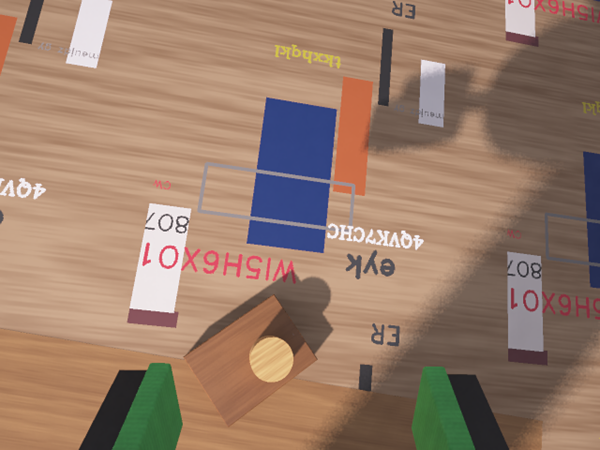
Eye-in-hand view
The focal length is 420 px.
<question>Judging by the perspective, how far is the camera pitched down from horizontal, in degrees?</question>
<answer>75</answer>
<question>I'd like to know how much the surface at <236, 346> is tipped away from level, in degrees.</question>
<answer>0</answer>
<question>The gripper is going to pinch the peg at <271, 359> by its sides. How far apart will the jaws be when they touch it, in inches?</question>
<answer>1</answer>
